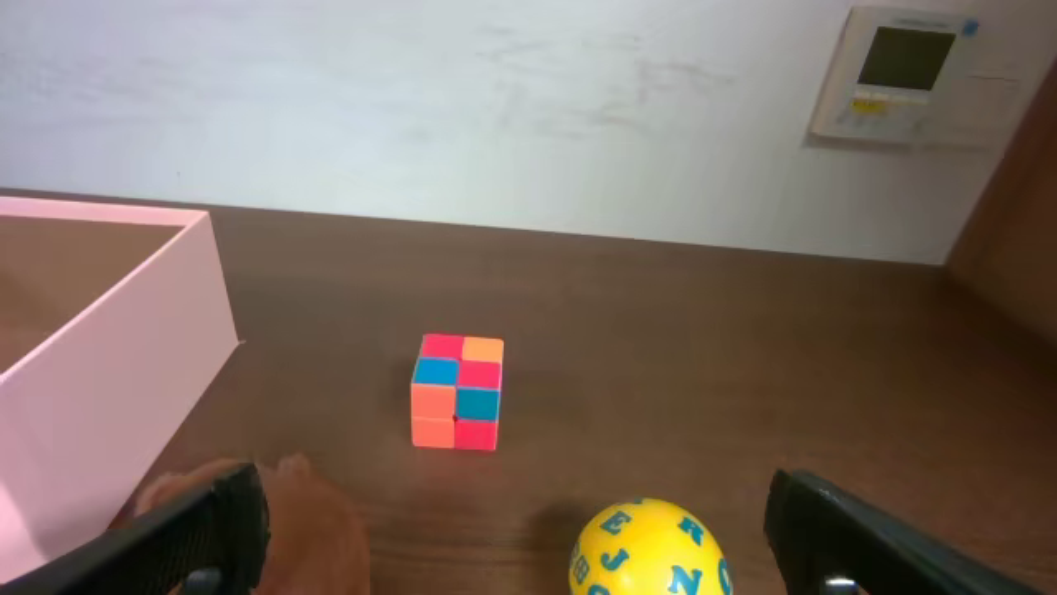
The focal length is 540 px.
Which way, left or right in the camera view, would the yellow letter ball need to slide to close the horizontal gap with the colour cube at (456, 382)?
=> Left.
To slide the colour cube at (456, 382) away from the yellow letter ball, which way do I push it, left or right, from the camera's view?
=> Left.
If someone said the colour cube at (456, 382) is farther from the camera than the yellow letter ball, would they be wrong or right?
=> Right.
